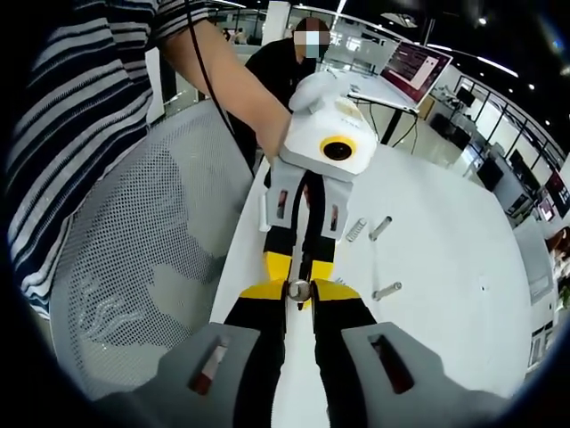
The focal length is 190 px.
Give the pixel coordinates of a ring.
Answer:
(298,290)

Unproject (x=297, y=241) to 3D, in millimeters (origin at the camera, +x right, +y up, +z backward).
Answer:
(8, -56, -303)

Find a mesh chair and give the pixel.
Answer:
[150, 267]

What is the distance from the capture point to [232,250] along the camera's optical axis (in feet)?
0.880

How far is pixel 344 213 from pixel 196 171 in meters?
0.201

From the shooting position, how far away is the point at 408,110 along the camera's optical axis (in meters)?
0.484

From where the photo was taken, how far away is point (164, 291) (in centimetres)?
17.8

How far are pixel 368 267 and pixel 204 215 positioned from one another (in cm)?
27.3

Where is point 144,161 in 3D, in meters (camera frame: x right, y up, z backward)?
(-0.169, 0.051, -0.161)

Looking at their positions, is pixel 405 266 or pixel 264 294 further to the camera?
pixel 405 266

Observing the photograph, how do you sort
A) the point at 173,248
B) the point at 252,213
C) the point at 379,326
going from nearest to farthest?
1. the point at 379,326
2. the point at 173,248
3. the point at 252,213

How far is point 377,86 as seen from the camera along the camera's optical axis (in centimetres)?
58.0

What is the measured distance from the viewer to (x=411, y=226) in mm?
377

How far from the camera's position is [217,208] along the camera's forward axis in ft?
0.928

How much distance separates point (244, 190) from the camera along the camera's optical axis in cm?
35.4

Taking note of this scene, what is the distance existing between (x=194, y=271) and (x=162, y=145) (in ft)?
0.567

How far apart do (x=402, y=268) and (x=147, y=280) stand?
39.9 cm

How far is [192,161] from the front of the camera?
0.229 meters

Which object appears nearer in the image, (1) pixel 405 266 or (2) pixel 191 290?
(2) pixel 191 290
